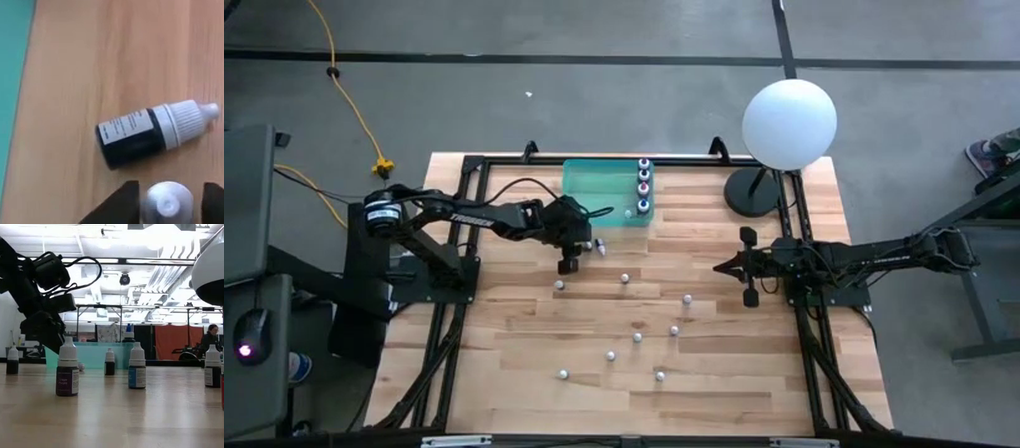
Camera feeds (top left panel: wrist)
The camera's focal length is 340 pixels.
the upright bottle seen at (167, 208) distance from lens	9 centimetres
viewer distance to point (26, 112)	15 centimetres
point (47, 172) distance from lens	14 centimetres
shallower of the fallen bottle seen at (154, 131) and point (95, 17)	The fallen bottle seen at (154, 131)
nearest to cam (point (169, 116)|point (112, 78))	Point (169, 116)
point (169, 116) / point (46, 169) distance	6 centimetres
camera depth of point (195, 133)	13 centimetres
